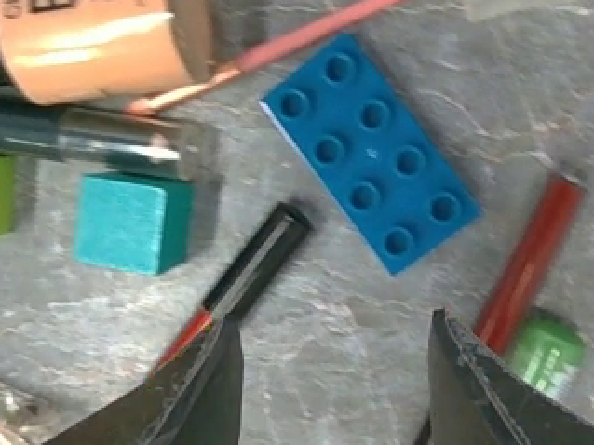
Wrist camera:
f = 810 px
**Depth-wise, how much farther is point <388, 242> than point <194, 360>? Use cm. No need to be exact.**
11

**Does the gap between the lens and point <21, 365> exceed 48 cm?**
Nope.

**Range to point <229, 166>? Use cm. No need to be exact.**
24

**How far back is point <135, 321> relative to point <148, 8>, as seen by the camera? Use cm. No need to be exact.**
5

